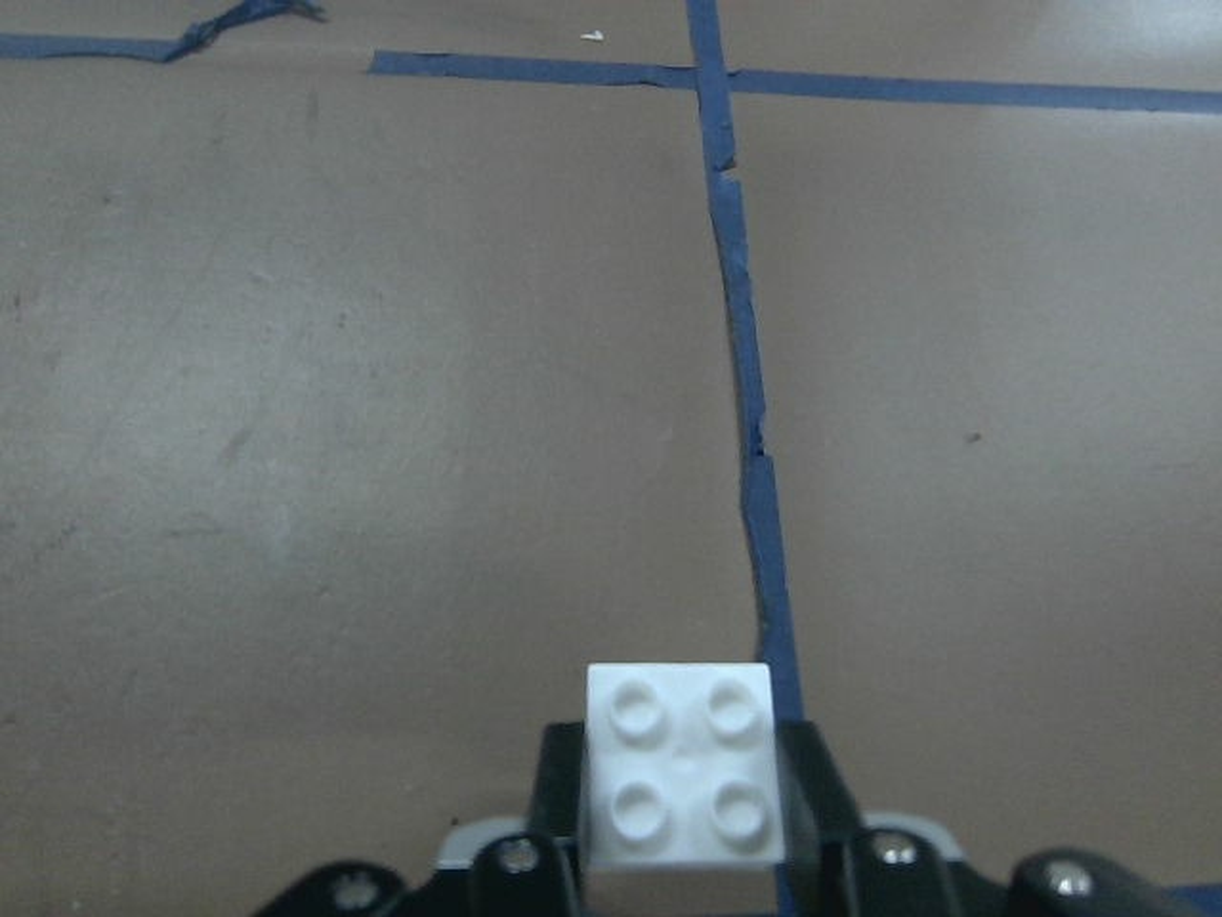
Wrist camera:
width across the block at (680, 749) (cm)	3
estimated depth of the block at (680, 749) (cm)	15
